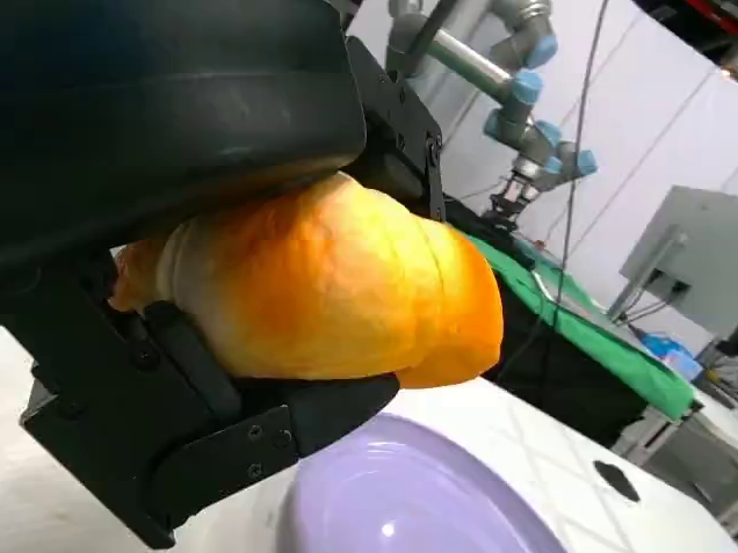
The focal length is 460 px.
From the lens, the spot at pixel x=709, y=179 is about 192.7 cm away.
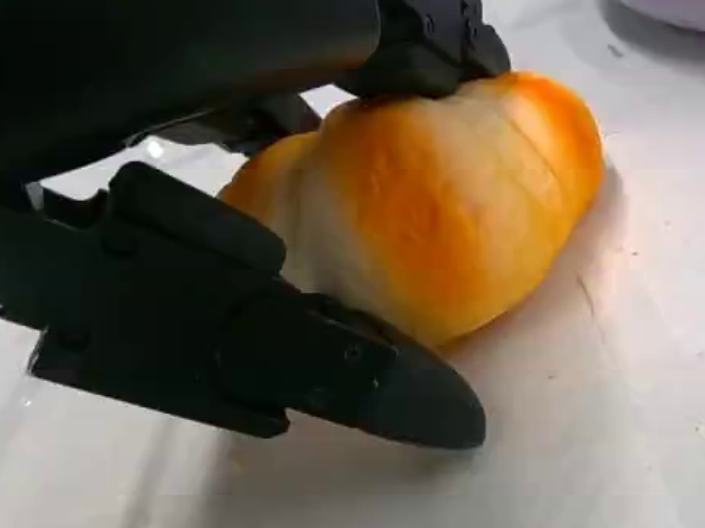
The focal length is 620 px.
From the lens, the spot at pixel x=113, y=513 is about 14.7 cm away.
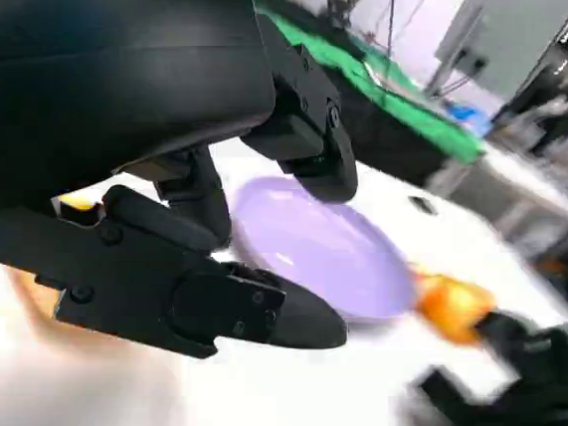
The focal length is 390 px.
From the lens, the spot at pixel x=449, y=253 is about 58.8 cm away.
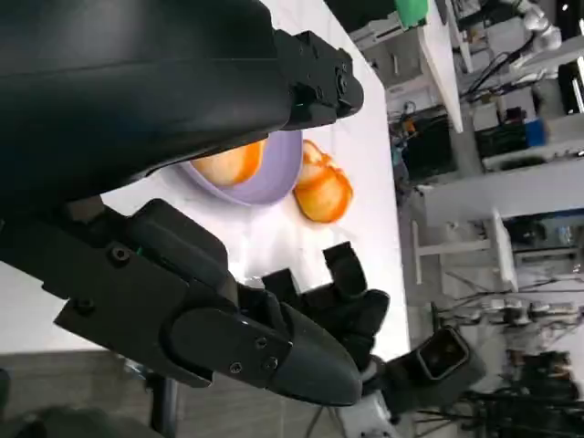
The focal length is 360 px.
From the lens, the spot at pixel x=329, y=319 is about 28.6 cm away.
